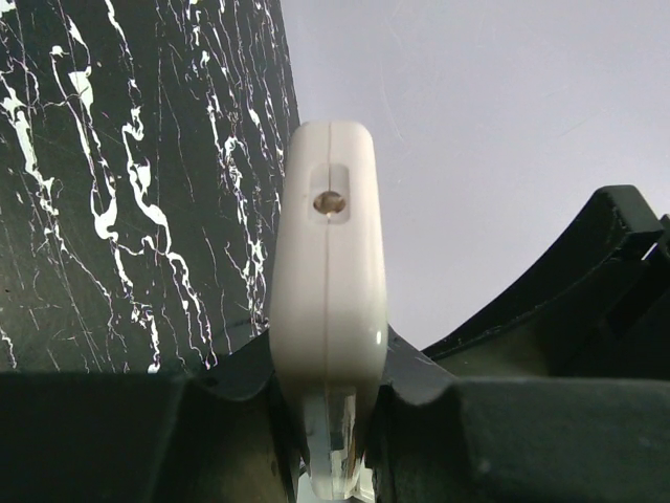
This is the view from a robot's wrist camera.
1. How far is pixel column 75, row 39 from where the picture was taken (cm)?
It's 22.3 centimeters away.
2. How far away does pixel column 116, row 228 sit from the point where this was shot (cm)?
Approximately 24.4 centimeters.
3. i need the depth for pixel column 573, row 129
Give it in cm.
Approximately 61.8 centimeters.
4. between pixel column 80, row 24 and pixel column 334, row 296 which is further from camera
Pixel column 80, row 24, by depth.
5. How far away from the viewer does pixel column 425, row 107 sit (cm)?
It's 64.5 centimeters away.
6. Estimate, in the real 3D scene, the distance from pixel column 425, row 107 to pixel column 75, row 39. Give it in cm.
Looks like 52.2 centimeters.
